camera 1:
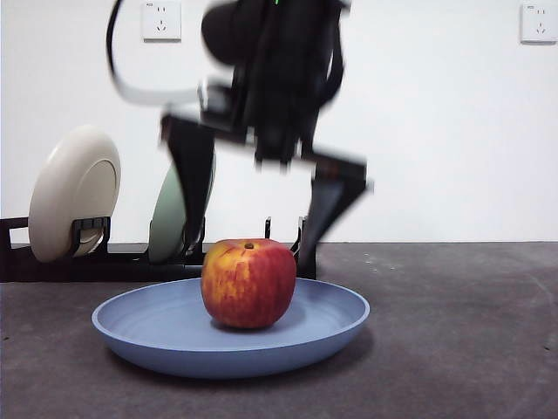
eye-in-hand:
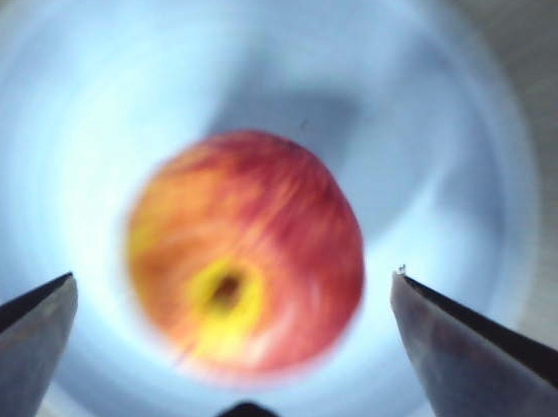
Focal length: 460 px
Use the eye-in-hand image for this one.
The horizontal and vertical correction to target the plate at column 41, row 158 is 3 inches to the left and 1 inch up.
